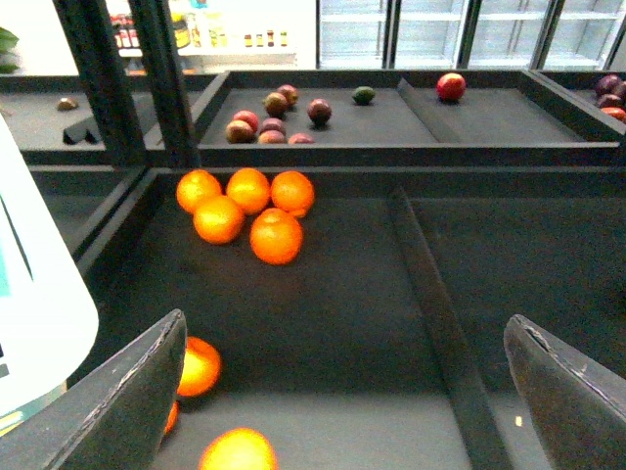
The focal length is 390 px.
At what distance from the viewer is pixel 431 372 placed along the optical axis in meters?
0.530

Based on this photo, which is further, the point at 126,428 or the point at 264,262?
the point at 264,262

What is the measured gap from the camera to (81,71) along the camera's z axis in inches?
28.82

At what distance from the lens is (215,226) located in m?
0.714

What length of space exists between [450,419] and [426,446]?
0.160 feet

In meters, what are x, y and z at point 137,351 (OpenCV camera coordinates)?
(-0.037, 0.023, 0.081)

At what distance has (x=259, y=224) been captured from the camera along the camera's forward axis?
680mm

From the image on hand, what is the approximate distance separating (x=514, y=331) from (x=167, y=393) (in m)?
0.085

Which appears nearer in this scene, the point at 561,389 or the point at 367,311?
the point at 561,389

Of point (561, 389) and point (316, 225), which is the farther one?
point (316, 225)

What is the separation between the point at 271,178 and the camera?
84.3 cm

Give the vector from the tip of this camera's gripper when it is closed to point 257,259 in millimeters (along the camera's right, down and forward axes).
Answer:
(-109, 14, 611)

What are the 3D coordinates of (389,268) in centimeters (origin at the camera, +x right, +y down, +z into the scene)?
(13.7, 5.2, 70.0)

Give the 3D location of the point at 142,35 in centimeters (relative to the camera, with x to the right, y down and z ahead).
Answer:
(-32.4, -38.7, 73.1)

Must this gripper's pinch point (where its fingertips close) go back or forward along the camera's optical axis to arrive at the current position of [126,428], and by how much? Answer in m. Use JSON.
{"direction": "back", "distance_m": 0.026}

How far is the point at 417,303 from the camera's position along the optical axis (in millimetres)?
635

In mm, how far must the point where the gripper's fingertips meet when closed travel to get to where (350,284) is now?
573

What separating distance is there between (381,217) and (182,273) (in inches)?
16.33

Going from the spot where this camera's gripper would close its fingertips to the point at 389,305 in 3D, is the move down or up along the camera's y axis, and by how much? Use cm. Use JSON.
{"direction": "down", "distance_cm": 8.5}

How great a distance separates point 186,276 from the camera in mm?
677

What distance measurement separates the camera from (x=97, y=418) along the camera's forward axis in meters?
0.065

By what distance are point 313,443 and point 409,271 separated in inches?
13.38

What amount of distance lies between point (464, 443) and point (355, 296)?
0.266 meters

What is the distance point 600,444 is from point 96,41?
0.886 meters

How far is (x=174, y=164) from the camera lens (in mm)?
878
